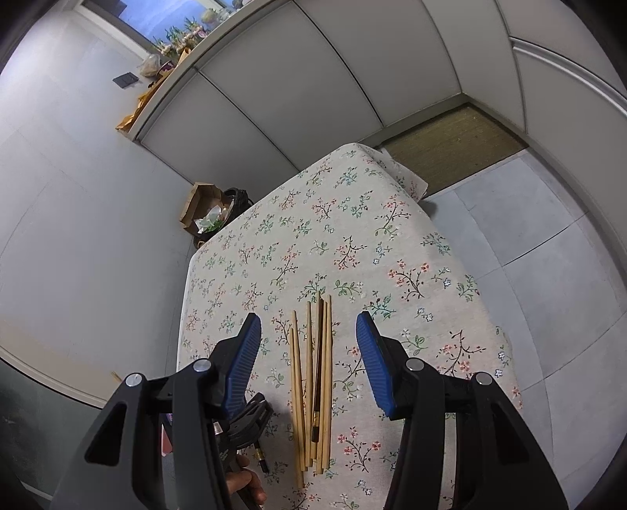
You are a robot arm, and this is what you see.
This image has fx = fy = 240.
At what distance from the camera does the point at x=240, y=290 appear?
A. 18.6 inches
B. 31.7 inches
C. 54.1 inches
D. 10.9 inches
A.
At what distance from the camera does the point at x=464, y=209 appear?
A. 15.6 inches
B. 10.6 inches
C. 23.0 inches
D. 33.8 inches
C.
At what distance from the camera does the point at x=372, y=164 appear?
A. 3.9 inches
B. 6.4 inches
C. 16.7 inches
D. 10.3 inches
C.
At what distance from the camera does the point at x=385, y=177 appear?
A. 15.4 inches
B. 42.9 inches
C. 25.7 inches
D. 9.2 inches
A.
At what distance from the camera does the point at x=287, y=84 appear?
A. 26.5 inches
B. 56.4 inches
A.
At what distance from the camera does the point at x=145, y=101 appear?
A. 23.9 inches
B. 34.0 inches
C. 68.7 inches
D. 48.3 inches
A.
